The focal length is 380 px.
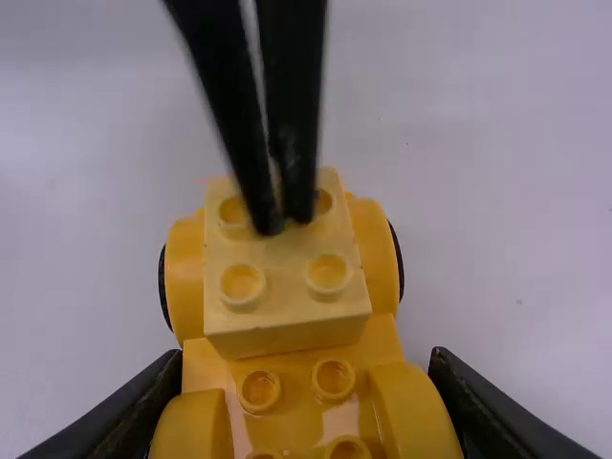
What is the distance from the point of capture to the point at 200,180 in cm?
14.6

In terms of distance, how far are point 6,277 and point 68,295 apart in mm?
24

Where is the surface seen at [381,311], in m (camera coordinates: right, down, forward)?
(0.018, 0.018, 0.089)

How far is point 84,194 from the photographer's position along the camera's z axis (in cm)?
14.3

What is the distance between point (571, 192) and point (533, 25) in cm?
12.8

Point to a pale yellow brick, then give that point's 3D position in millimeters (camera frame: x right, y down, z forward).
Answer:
(284,279), at (-4, 9, 74)

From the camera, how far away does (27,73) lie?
0.624 ft

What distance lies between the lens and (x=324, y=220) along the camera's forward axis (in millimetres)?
81

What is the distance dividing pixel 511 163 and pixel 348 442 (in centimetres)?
12.7

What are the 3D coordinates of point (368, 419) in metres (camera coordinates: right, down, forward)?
(0.012, 0.037, 0.075)

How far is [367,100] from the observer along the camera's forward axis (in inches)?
6.80

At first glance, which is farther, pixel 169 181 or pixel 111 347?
pixel 169 181

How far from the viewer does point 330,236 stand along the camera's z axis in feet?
0.259

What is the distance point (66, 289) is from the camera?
0.394 feet

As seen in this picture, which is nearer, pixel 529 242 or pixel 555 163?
pixel 529 242

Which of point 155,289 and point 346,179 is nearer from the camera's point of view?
point 155,289

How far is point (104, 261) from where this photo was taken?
0.412 feet

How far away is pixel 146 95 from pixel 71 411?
0.139m
